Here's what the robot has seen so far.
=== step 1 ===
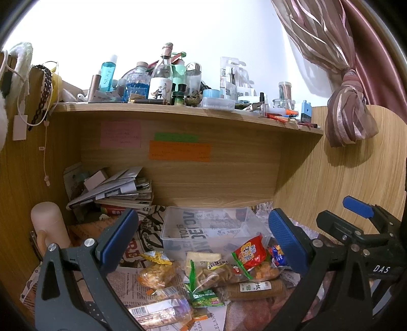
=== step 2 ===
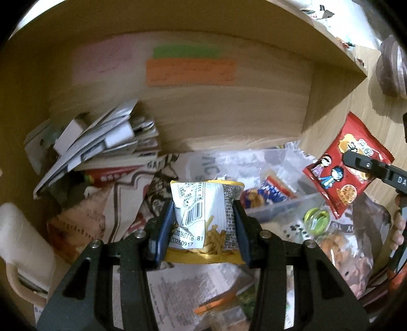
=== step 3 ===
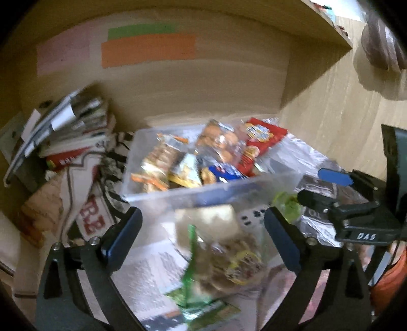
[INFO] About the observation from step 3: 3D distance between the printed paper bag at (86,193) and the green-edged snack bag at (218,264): 0.232 meters
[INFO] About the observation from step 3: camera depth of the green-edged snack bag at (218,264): 0.113 meters
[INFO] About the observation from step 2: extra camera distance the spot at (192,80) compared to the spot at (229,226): 0.214 meters
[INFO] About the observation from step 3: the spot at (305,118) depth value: 0.390 meters
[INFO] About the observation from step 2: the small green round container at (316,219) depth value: 0.204 meters
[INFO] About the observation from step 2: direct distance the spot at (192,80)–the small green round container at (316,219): 0.373 meters
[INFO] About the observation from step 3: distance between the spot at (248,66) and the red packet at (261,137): 0.238 meters
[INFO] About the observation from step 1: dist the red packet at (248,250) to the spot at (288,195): 0.381 meters
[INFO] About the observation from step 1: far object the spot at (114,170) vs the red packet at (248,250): the spot at (114,170)
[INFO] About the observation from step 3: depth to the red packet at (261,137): 0.258 meters
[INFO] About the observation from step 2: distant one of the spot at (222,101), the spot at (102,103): the spot at (222,101)
